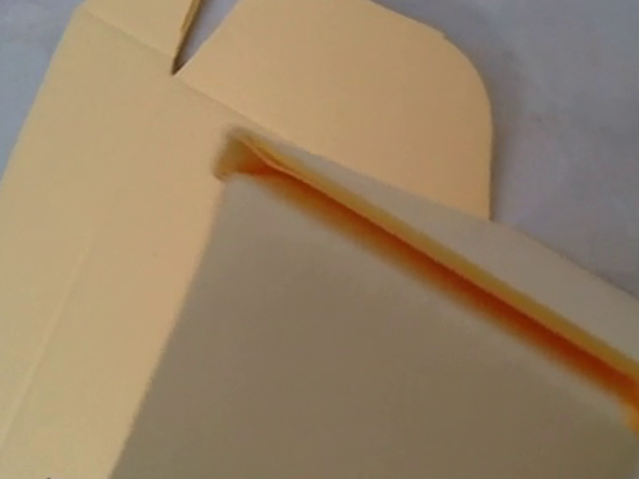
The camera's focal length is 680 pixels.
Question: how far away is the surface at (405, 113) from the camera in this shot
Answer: 15.9 cm

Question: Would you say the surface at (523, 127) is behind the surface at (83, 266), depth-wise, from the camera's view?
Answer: nope

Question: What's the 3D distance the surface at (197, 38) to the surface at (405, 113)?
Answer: 6.7 cm

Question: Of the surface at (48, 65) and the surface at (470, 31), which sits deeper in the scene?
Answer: the surface at (48, 65)

